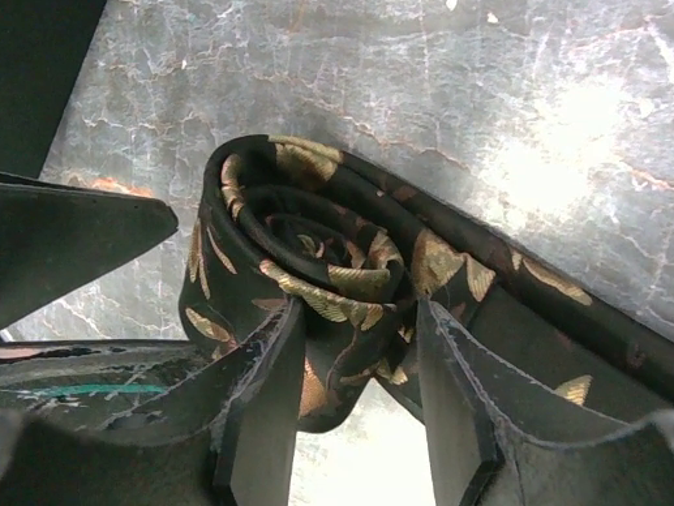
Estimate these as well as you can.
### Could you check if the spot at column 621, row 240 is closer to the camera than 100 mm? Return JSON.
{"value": false}

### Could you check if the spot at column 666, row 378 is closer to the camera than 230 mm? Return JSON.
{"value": true}

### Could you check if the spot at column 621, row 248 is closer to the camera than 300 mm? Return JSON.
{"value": true}

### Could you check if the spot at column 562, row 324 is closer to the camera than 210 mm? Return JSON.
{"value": true}

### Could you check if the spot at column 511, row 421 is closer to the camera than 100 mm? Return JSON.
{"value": true}

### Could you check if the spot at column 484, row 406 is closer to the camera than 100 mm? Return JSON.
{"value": true}

